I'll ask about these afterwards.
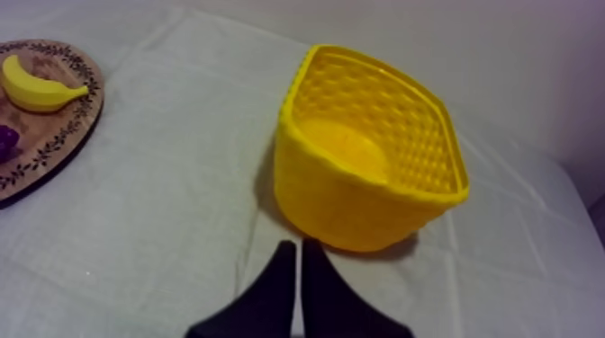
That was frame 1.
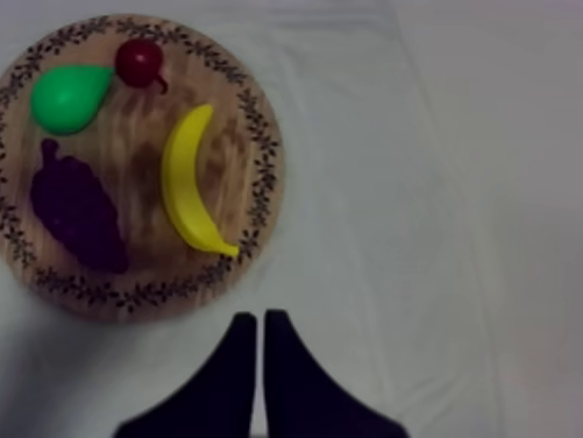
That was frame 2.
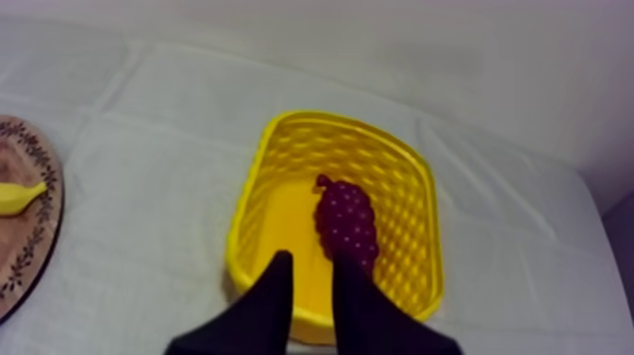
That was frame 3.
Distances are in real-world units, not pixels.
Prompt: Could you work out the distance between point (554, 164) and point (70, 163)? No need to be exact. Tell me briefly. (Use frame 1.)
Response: Approximately 36 in.

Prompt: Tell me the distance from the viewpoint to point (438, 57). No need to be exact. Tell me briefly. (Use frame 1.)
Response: Roughly 24 in from the viewpoint.

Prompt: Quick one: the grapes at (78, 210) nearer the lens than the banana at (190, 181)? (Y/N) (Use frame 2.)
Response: Y

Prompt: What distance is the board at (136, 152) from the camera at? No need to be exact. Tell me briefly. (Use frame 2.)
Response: 16 in or so.

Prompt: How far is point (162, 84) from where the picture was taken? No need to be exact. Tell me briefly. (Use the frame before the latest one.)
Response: Looks like 17 in.

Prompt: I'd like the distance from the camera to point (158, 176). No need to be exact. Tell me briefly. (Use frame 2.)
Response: Approximately 16 in.

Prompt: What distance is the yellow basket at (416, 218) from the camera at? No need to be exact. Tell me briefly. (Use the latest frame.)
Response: Approximately 14 in.

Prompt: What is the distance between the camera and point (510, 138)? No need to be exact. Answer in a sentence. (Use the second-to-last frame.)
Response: That's 20 in.

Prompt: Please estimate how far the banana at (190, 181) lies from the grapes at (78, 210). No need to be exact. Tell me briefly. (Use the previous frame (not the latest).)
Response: About 4 in, straight-line.

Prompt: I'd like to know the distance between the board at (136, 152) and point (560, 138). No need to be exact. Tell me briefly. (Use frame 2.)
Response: 18 in or so.

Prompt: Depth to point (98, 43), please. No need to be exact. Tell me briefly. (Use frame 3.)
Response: 19 in.

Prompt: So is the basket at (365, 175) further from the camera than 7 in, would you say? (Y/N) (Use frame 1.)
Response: Y

